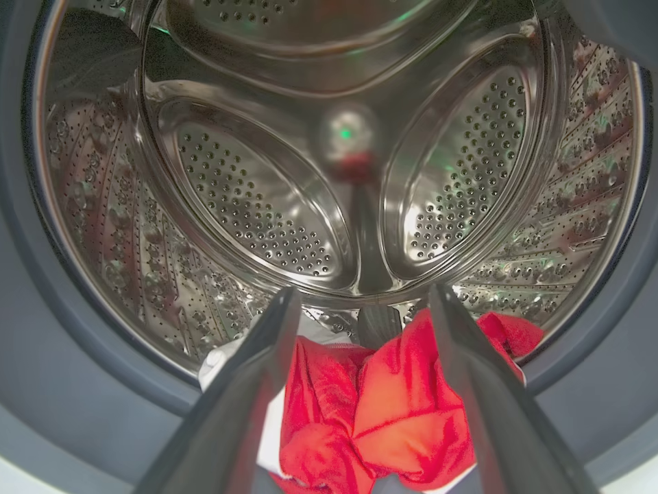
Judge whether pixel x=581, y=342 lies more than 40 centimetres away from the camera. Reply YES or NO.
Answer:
NO.
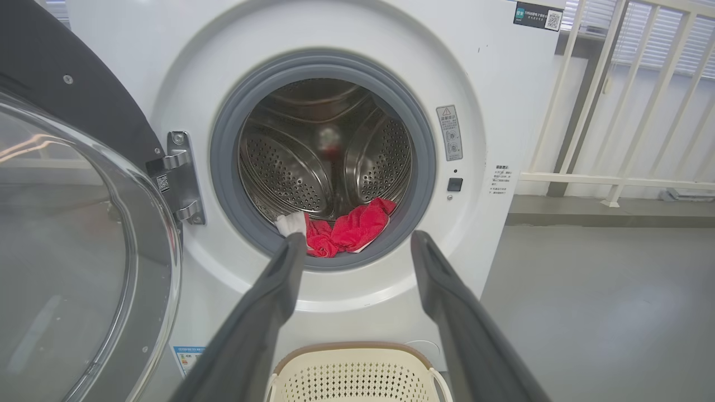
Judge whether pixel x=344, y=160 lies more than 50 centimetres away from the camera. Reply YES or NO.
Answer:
YES.
